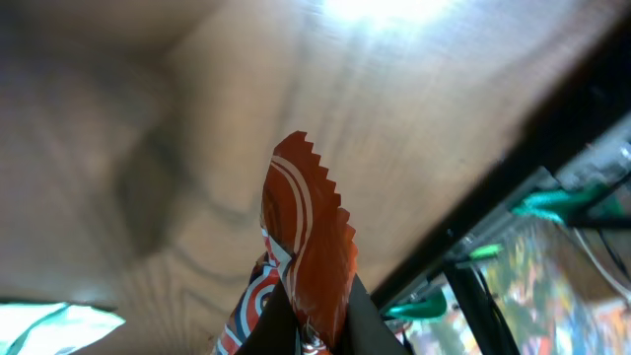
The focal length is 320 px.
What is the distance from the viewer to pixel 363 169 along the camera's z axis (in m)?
0.17

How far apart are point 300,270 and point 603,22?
0.16 m

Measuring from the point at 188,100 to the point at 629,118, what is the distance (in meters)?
0.18

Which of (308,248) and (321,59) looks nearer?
(308,248)

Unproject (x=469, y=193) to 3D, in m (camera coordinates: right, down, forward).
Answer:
(0.111, 0.012, 0.224)

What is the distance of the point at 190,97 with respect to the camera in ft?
0.38

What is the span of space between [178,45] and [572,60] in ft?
0.54

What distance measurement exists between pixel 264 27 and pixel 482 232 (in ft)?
0.72

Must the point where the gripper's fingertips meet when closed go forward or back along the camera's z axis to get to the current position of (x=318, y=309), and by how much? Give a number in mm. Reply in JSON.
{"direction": "back", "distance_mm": 27}

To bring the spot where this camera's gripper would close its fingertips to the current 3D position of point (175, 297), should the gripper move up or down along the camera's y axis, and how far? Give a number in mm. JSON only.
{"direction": "down", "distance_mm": 65}

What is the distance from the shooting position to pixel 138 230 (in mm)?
174

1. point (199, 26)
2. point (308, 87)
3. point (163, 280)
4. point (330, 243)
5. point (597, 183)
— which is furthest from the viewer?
point (163, 280)

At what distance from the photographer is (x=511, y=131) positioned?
0.17 meters

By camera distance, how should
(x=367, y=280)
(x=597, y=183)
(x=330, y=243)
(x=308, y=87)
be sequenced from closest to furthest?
(x=330, y=243) → (x=308, y=87) → (x=597, y=183) → (x=367, y=280)

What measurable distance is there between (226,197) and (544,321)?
1.42 metres

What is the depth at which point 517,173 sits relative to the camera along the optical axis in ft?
0.64

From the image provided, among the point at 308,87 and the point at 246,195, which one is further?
the point at 246,195

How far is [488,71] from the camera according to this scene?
13.6cm

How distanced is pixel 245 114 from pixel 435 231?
0.20 meters

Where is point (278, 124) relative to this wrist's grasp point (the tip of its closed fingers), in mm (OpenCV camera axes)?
(-14, -56, 40)

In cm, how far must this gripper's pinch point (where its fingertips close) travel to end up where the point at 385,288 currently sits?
29.4

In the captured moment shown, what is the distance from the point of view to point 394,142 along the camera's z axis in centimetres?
16.1

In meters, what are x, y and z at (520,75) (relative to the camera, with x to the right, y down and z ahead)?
(0.093, -0.045, 0.142)

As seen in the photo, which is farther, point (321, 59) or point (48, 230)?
point (48, 230)

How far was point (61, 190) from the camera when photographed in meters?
0.14

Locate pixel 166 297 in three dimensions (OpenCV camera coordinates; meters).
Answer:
(-0.118, 0.098, 0.257)

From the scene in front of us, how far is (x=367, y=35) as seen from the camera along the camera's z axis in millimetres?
111
